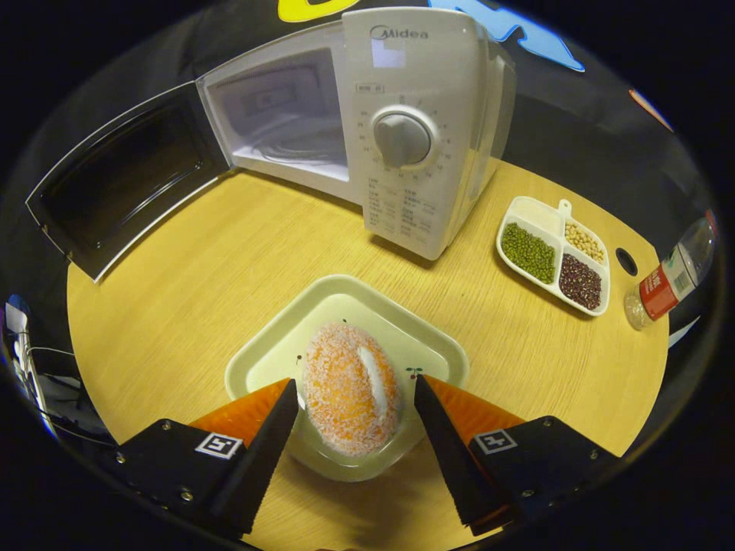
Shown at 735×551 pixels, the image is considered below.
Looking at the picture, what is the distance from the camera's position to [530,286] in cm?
18.8

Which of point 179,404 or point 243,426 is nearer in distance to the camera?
point 243,426

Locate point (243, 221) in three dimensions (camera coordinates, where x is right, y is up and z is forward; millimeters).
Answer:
(-149, 75, 261)

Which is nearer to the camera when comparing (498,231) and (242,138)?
(498,231)

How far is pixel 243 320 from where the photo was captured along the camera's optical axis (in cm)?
18.6

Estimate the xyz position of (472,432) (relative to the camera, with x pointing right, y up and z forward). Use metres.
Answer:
(0.046, -0.074, 0.076)

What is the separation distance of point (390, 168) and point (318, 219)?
12.8cm

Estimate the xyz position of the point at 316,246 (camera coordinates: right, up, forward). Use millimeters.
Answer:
(-48, 32, 228)

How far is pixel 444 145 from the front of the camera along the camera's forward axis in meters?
0.110

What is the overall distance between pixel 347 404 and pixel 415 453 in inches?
2.65

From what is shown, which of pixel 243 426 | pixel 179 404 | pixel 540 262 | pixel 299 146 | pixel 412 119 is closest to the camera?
pixel 243 426

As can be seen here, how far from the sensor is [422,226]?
168 millimetres

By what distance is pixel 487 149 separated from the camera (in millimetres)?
149

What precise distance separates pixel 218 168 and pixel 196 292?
256 millimetres

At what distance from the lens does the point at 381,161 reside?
141 millimetres

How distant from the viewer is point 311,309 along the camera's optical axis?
189 mm

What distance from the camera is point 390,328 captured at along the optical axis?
0.177 metres

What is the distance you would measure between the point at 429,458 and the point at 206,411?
174 mm

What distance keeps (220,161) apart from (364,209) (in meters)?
0.303

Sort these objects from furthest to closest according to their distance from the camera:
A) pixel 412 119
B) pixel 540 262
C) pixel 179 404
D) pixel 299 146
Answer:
pixel 299 146, pixel 540 262, pixel 179 404, pixel 412 119

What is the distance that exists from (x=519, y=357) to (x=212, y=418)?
204mm

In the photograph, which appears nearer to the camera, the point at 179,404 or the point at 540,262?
the point at 179,404

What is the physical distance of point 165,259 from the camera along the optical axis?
240 millimetres
